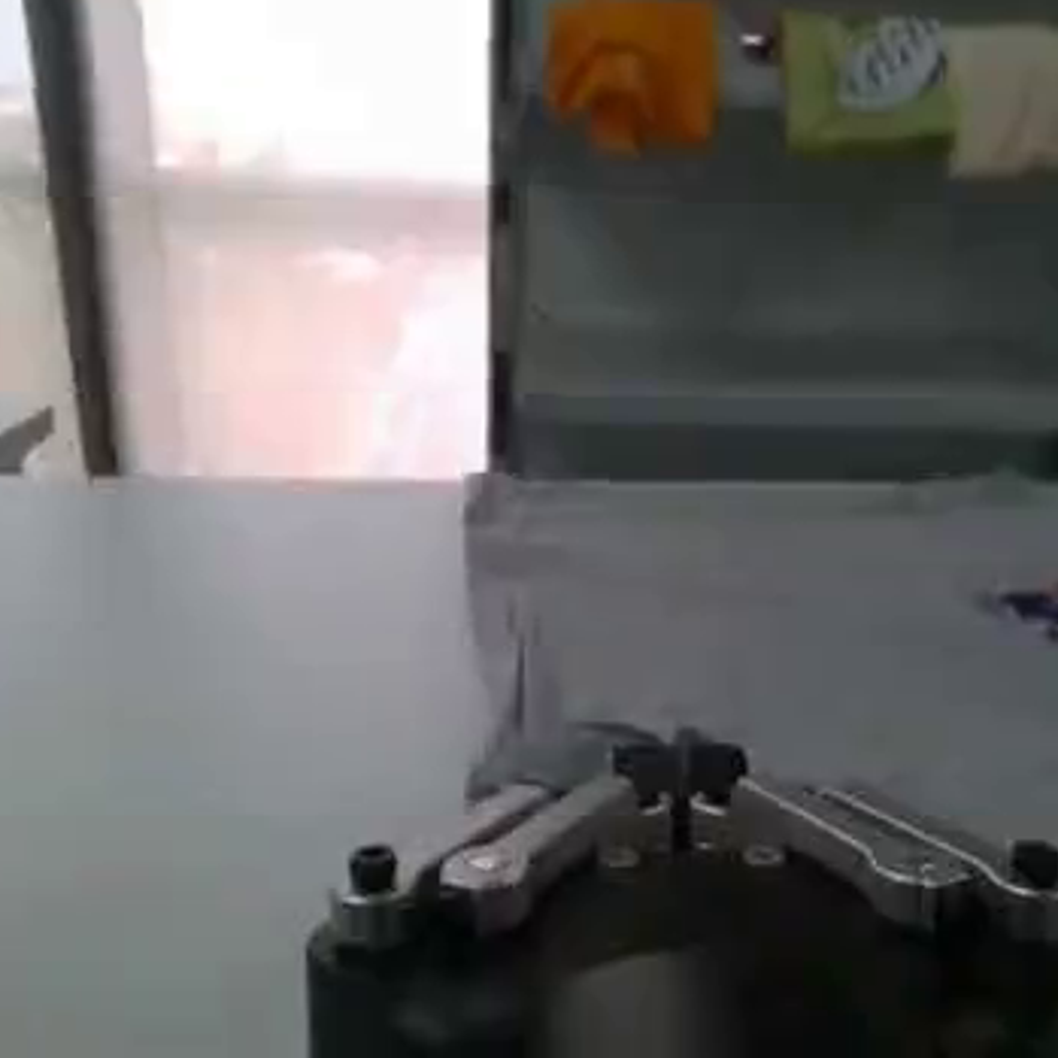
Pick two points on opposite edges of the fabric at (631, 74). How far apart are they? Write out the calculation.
Actual size ≈ 18.3 cm
Edge pixels: (547, 74), (716, 74)
Size in the image = 716 - 547 = 169 px
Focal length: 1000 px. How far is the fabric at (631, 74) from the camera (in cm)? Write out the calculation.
Distance from the camera = focal length × actual size / size in the image = 1000 × 18.3 / 169 = 108.3 cm
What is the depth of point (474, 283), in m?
1.689
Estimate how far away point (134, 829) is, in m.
0.314
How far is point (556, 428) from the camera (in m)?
1.539
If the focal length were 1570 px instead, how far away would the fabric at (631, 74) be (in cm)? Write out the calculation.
Distance from the camera = focal length × actual size / size in the image = 1570 × 18.3 / 169 = 170.0 cm
